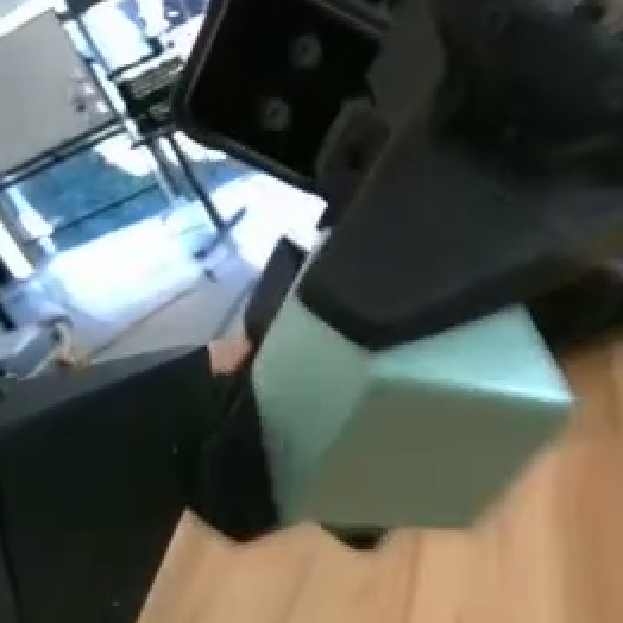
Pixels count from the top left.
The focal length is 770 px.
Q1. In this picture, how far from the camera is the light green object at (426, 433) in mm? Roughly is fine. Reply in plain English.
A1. Its depth is about 105 mm.

